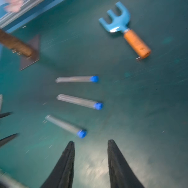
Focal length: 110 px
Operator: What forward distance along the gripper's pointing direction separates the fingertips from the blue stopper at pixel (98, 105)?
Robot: about 17.5 centimeters
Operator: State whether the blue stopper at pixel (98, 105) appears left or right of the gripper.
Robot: right
